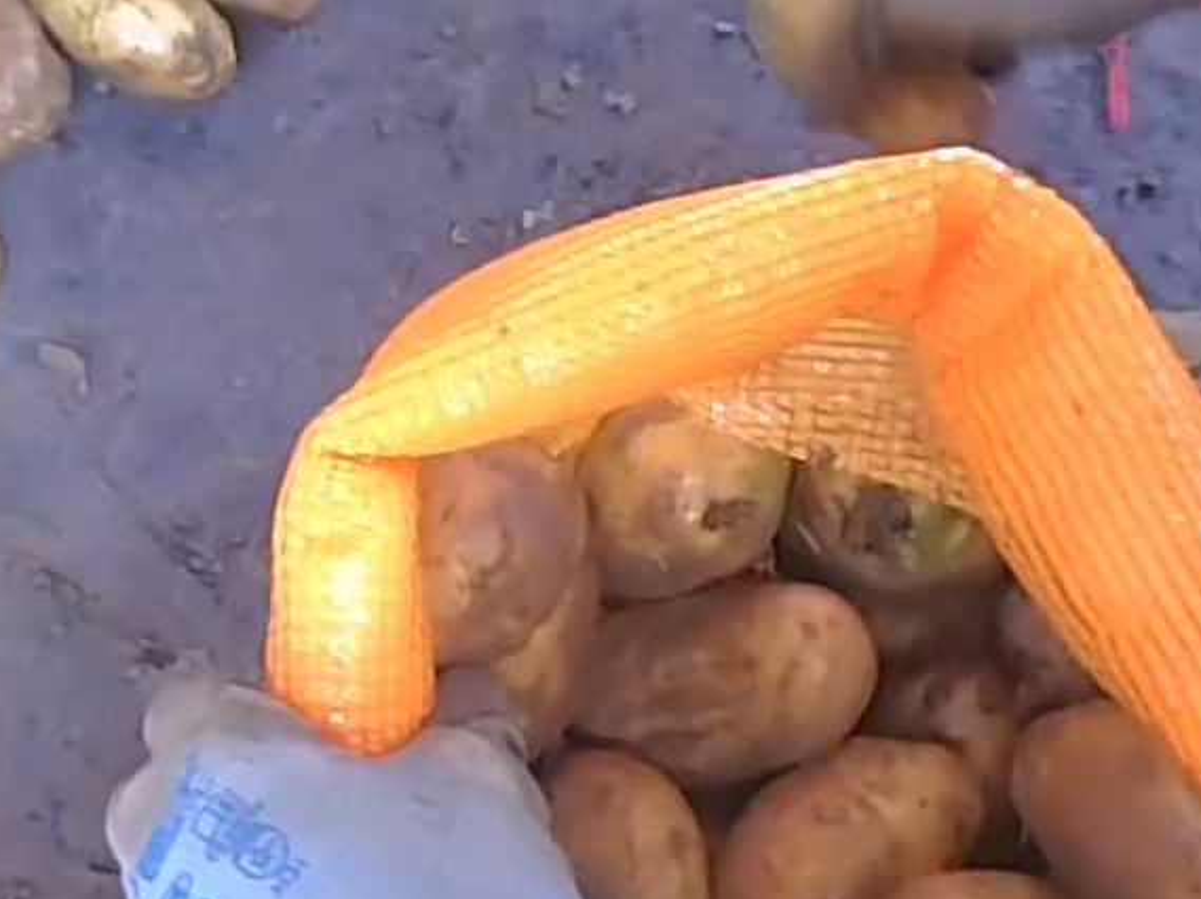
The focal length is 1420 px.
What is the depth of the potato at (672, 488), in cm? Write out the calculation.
Endpoints: (577, 471), (791, 471)
True size ≈ 6.0 cm
Size in pixels = 791 − 577 = 214 px
Distance = focal length × true size ÷ size in pixels = 1420 × 6.0 ÷ 214 = 39.8 cm
